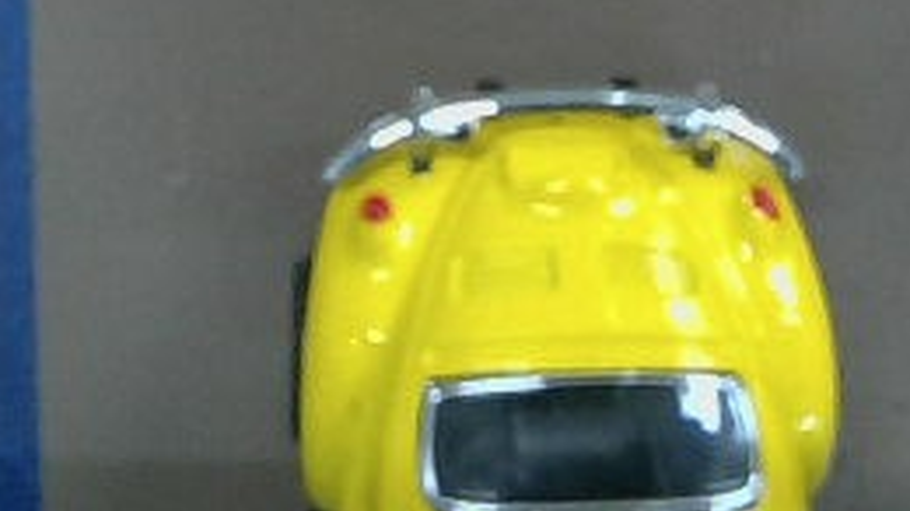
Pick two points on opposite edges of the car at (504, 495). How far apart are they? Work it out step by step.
Actual size ≈ 4.1 cm
Edge pixels: (309, 495), (813, 495)
Size in pixels = 813 − 309 = 504 px
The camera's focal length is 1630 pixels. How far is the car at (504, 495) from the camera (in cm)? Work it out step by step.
Depth = focal length × actual size / size in pixels = 1630 × 4.1 / 504 = 13.3 cm
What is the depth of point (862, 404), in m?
0.159
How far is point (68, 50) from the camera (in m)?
0.150
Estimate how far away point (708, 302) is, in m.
0.130
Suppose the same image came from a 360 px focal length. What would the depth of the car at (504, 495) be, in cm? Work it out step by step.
Depth = focal length × actual size / size in pixels = 360 × 4.1 / 504 = 2.9 cm
